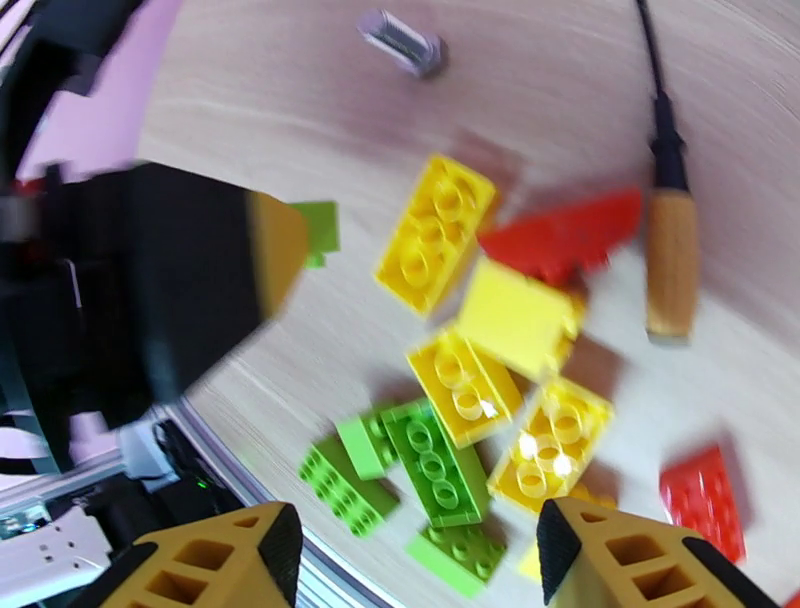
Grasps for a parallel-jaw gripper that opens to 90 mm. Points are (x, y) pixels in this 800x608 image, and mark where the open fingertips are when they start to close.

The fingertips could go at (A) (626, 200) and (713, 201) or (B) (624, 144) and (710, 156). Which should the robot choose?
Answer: B

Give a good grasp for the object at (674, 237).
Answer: [[624, 305], [715, 299]]

